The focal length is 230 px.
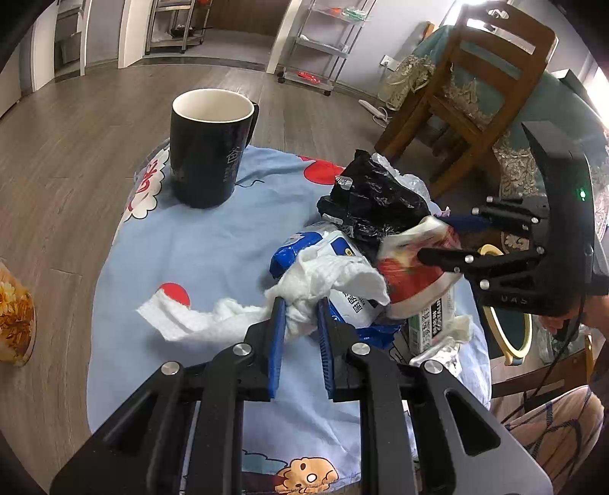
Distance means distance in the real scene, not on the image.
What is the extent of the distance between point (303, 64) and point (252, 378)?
1673 millimetres

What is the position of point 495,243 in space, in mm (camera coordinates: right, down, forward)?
(495, -16, 447)

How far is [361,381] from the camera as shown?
0.065 metres

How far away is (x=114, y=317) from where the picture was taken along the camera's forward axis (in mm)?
148

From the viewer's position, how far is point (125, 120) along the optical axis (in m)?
0.611

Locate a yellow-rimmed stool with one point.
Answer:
(506, 328)

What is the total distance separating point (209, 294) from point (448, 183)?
0.705 m

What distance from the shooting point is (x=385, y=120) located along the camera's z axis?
4.324 feet

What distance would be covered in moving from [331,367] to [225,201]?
0.233m

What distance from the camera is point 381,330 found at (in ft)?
0.601

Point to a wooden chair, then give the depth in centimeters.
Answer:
(468,88), 46.0 centimeters

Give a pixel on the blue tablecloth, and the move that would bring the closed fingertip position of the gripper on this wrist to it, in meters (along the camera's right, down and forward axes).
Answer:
[198, 259], offset (-0.098, -0.025, 0.078)

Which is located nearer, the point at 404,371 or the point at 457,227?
the point at 404,371

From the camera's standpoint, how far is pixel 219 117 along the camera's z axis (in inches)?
7.98

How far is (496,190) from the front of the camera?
130.2 cm

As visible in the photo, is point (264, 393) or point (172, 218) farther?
point (172, 218)

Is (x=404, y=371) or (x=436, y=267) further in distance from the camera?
(x=436, y=267)

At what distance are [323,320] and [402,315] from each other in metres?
0.129

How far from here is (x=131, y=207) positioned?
0.211 m

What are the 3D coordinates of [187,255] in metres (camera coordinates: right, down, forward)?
(-0.109, 0.006, 0.206)

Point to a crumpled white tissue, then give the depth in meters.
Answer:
[324,278], 0.117 meters
